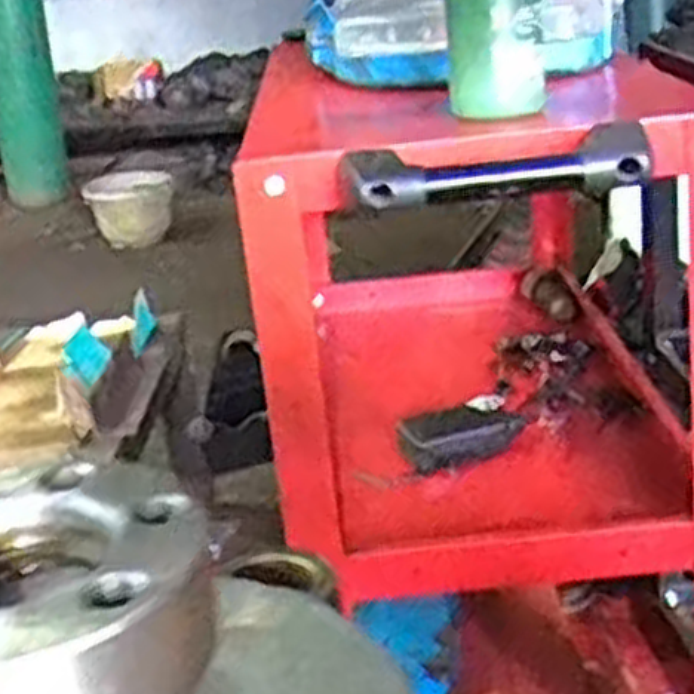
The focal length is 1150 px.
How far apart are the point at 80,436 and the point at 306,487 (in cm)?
51.9

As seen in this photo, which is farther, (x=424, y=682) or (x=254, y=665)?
(x=424, y=682)

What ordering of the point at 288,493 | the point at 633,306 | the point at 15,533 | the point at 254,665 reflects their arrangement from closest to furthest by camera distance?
the point at 15,533 → the point at 254,665 → the point at 288,493 → the point at 633,306

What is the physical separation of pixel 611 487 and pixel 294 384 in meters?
0.367

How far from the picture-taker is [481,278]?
148.9cm

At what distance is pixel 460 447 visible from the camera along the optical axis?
3.506 feet

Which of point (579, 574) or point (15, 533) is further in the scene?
point (579, 574)

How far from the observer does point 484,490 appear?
40.89 inches

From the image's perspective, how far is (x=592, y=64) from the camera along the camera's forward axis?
95.2cm

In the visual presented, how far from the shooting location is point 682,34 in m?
1.056

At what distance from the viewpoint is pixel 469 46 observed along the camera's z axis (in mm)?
806

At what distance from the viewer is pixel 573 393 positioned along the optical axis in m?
1.167

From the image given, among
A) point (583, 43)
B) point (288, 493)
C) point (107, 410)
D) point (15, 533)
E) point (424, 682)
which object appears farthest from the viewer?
point (107, 410)

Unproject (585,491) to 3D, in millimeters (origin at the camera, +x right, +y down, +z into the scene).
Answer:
(211, 128, 1034)

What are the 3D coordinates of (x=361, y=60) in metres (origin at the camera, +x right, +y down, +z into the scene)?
(0.012, -0.251, 0.990)

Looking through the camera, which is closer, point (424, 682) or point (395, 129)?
point (395, 129)

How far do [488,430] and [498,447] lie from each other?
1.8 centimetres

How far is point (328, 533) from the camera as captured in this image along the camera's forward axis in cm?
84.6

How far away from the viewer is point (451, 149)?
2.479 feet

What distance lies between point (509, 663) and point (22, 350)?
0.804 m

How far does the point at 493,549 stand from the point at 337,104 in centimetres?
42.1

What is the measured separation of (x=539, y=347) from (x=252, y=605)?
0.955m

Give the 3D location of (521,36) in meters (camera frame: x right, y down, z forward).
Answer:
(0.122, -0.217, 0.790)
